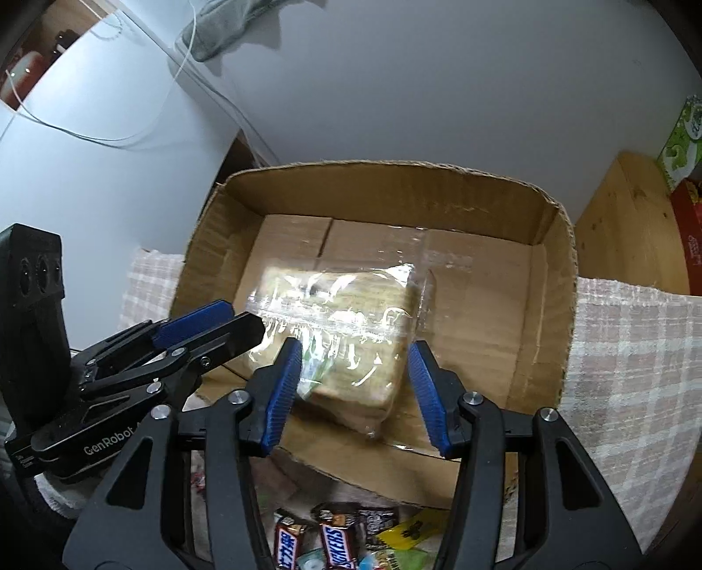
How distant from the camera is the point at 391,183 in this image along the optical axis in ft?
0.540

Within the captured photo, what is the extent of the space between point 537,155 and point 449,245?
0.557m

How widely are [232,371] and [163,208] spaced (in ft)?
1.419

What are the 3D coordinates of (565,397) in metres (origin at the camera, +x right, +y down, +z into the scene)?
(0.143, 0.081, 0.126)

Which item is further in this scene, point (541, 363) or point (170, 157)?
point (170, 157)

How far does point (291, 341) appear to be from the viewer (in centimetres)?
11.4

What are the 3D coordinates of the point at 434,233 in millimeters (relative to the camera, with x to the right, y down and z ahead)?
(59, -31, 186)

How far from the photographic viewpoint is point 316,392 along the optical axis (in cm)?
15.0

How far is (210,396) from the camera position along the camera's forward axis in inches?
6.03

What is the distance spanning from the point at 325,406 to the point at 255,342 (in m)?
0.063

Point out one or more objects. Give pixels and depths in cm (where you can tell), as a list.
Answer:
- open cardboard box (386, 184): 16.7 cm
- checked cloth (632, 364)

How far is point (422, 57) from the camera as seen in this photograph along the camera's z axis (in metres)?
0.352

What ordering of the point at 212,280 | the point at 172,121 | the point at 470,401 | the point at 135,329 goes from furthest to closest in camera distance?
the point at 172,121 → the point at 212,280 → the point at 135,329 → the point at 470,401

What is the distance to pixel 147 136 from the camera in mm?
370

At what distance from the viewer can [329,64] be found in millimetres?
403

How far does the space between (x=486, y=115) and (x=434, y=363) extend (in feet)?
1.846

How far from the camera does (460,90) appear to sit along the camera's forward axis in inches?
15.87

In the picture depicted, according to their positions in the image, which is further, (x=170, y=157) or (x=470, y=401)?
(x=170, y=157)
